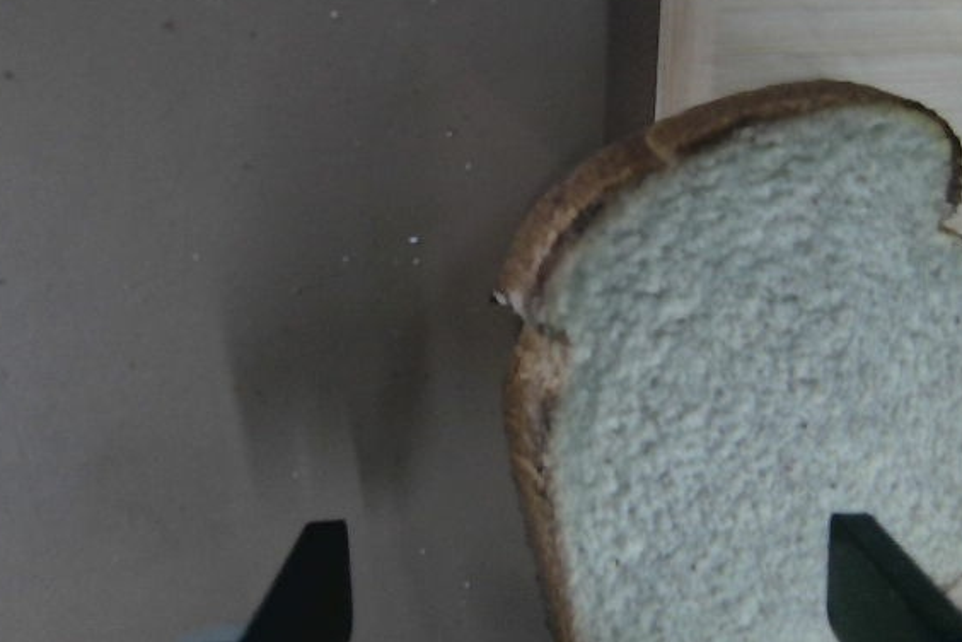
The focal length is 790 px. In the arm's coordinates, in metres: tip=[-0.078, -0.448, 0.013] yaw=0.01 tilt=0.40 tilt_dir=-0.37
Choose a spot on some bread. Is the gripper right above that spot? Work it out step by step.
Bread: at (746, 294)
Spot straight below the gripper: (582, 533)
Offset right in the image ≈ 0.028 m
Offset up in the image ≈ 0.050 m
Image right, in the arm's axes = (cos(yaw), sin(yaw)) = (cos(0.01), sin(0.01)) = (1.000, 0.010)
Image up, in the arm's axes = (-sin(yaw), cos(yaw)) = (-0.010, 1.000)
Move = offset right × image right + offset up × image up = 0.028 × (1.000, 0.010) + 0.050 × (-0.010, 1.000) = (0.028, 0.050) m
Goal = tip + move = (-0.078, -0.448) + (0.028, 0.050) = (-0.050, -0.398) m
Length of the move = √(0.028² + 0.050²) = 0.057 m
Lined up (within 0.02 m)? 0.057 ≥ 0.02, so no
